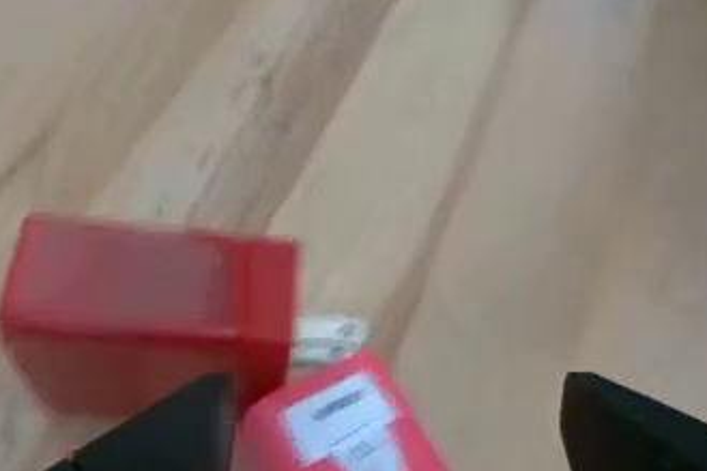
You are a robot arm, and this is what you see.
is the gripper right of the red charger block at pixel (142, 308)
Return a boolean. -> True
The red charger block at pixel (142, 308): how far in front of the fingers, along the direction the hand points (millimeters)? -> 22
